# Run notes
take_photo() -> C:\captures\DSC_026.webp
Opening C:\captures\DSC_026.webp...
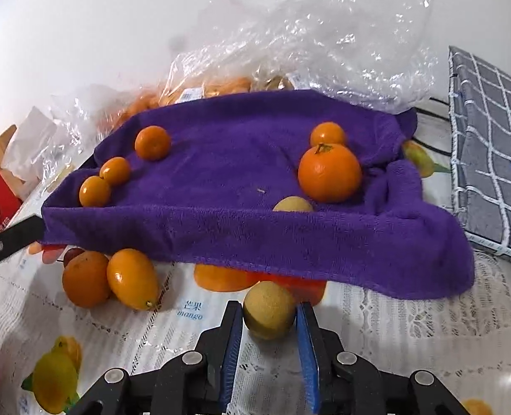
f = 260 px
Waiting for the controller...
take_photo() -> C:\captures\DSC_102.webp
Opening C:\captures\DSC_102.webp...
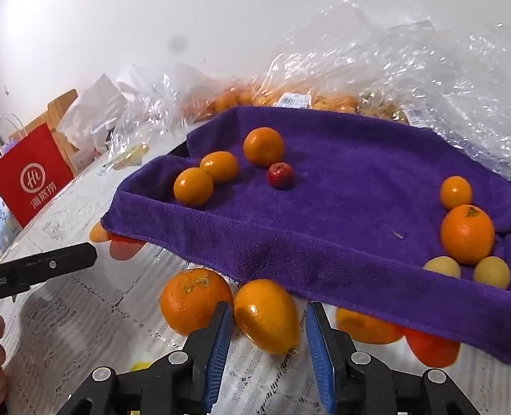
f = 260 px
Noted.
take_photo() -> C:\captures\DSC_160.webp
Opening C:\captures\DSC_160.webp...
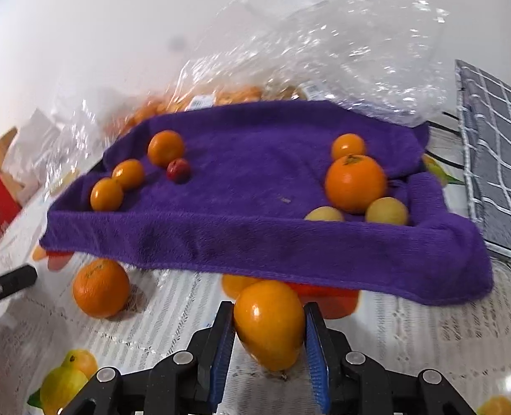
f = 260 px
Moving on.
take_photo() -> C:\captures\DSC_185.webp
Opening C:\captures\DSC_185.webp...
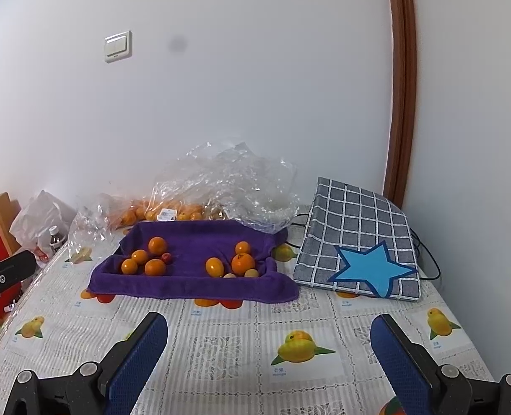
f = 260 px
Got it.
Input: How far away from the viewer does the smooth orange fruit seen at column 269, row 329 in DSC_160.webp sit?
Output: about 9.5 centimetres
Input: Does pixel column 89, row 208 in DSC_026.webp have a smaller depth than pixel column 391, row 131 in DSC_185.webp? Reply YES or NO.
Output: YES
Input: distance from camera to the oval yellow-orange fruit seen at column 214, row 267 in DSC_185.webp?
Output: about 45.4 centimetres
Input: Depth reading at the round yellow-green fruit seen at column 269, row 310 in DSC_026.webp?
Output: about 10.3 centimetres
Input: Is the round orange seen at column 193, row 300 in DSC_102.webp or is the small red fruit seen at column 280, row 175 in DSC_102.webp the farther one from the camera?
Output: the small red fruit
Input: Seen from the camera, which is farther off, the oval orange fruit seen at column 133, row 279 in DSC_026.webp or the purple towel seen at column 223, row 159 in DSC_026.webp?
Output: the purple towel
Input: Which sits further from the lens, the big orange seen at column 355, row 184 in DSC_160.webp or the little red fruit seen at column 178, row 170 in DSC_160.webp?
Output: the little red fruit
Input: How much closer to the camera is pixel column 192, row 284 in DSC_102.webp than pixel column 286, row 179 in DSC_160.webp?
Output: 8.5 centimetres
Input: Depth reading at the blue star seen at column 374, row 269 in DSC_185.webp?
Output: about 43.2 centimetres
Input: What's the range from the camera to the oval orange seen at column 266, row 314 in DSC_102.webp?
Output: about 10.6 centimetres
